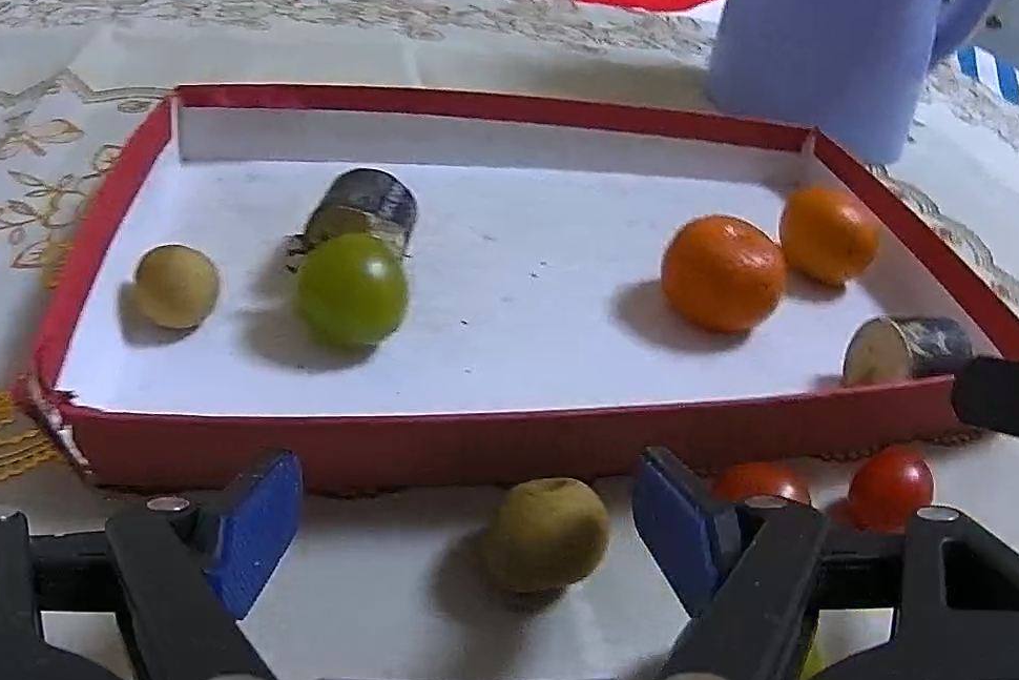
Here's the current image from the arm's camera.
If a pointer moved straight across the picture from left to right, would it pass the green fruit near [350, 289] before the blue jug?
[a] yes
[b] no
[a]
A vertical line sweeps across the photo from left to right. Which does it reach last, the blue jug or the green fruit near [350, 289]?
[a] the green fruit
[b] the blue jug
[b]
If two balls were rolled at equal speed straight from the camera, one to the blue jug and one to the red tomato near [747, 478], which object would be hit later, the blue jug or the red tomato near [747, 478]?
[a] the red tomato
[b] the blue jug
[b]
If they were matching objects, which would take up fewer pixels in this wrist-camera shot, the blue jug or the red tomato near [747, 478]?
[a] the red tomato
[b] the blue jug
[b]
